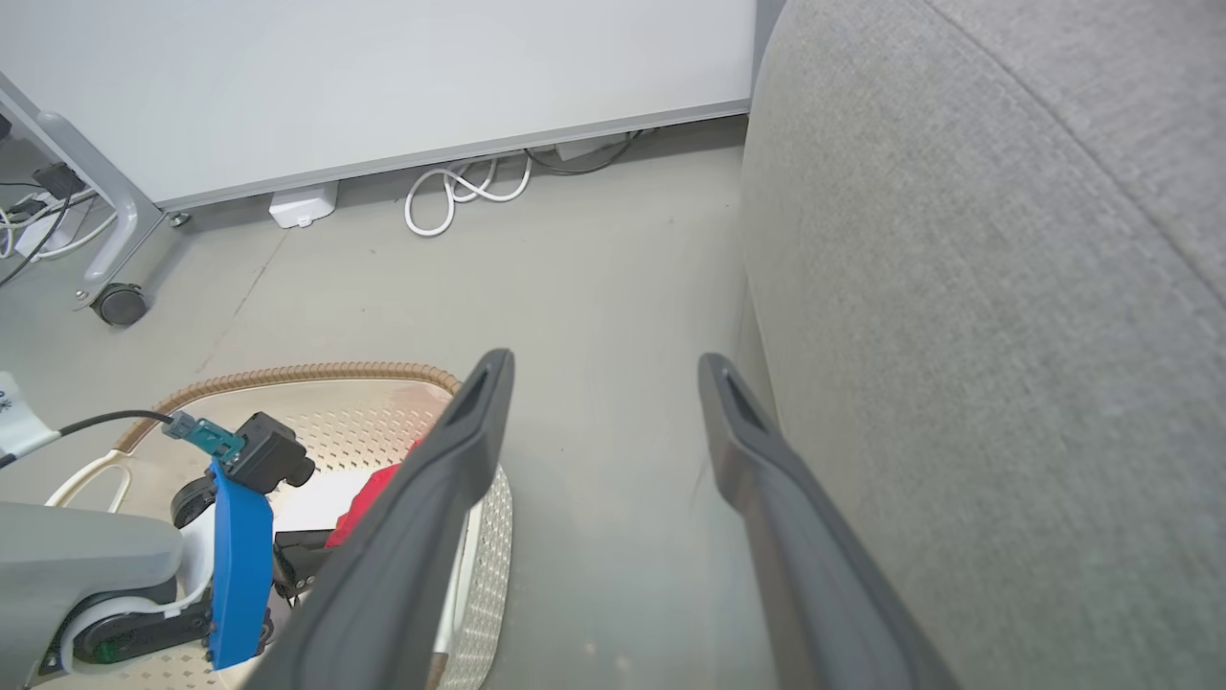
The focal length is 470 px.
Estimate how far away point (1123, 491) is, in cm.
8.4
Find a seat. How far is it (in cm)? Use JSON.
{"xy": [1006, 288], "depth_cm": 11.4}
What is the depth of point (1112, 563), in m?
0.084
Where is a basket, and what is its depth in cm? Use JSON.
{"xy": [306, 371], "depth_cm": 34.1}
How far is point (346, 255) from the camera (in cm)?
66.9
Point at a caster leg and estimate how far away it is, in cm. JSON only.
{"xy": [119, 304], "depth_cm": 63.6}
